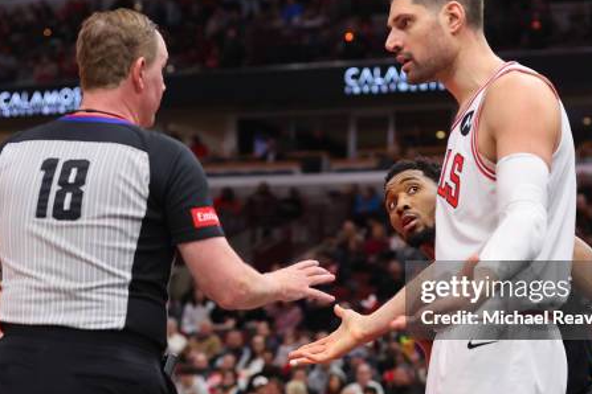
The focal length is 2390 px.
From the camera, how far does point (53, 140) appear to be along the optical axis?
7.45 metres

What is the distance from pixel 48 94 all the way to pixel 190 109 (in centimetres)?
607

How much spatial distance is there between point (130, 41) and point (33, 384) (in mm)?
1167

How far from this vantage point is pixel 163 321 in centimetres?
743

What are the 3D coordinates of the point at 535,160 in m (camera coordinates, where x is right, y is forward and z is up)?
(0.71, 7.04, 0.11)

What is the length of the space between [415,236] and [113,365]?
8.47 feet

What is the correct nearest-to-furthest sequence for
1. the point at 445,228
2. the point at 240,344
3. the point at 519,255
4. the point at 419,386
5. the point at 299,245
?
1. the point at 519,255
2. the point at 445,228
3. the point at 419,386
4. the point at 240,344
5. the point at 299,245

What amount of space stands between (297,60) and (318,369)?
81.0 feet

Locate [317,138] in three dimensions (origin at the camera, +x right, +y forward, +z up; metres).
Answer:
(0.57, 64.51, 1.59)

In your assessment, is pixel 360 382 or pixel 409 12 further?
pixel 360 382

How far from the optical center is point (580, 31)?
52.7 meters

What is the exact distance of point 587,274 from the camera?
8991 millimetres

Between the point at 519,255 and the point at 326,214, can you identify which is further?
the point at 326,214

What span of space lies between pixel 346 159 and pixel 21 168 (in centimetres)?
5444

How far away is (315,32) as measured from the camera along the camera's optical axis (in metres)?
58.0

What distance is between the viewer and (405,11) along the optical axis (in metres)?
8.14

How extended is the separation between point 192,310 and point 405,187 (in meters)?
33.6

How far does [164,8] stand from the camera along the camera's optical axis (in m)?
65.2

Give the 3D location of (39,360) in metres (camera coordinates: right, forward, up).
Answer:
(-0.76, 7.04, -0.48)

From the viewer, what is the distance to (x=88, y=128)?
24.4ft

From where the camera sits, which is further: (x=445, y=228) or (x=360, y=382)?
(x=360, y=382)

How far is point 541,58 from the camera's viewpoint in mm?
51724

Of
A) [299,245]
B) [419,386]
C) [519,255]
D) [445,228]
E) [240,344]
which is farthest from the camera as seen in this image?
[299,245]
